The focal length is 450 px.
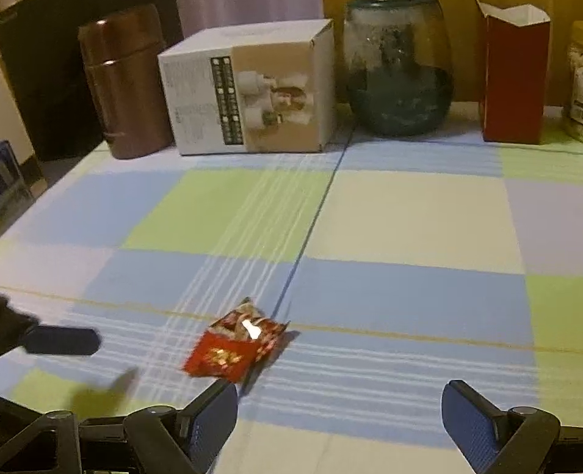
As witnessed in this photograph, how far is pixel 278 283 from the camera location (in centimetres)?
34.5

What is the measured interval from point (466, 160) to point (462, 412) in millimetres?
391

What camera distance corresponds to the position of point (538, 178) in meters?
0.406

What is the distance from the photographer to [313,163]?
0.498 m

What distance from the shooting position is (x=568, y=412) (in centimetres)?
20.6

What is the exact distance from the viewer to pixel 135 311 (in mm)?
341

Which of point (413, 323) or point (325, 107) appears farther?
point (325, 107)

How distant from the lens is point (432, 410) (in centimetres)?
22.9

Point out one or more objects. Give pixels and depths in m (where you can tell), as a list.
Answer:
- red snack packet [235,349]: 0.277 m
- white box [249,88]: 0.490 m
- dark glass jar [397,63]
- brown canister [125,81]: 0.543 m
- red carton [513,76]: 0.424 m

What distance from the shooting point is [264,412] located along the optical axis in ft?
0.822

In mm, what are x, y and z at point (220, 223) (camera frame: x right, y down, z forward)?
(-67, -13, 428)

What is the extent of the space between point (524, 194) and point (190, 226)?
31.5 centimetres

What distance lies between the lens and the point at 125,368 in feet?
0.970

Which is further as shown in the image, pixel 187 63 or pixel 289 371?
pixel 187 63

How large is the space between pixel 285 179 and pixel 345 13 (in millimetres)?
206

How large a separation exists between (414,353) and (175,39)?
0.908 metres

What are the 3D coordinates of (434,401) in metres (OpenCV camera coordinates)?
(0.079, 0.091, 0.234)

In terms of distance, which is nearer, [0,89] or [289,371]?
[289,371]
